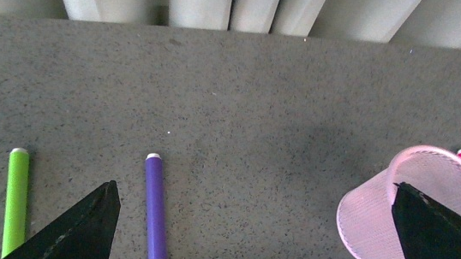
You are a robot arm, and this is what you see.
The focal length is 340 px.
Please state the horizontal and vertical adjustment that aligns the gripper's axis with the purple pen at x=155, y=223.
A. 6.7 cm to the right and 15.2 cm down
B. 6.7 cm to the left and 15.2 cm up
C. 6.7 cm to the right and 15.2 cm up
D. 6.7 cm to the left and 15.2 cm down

D. 6.7 cm to the left and 15.2 cm down

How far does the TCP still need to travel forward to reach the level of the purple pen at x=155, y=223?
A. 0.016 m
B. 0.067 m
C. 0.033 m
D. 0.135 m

D. 0.135 m

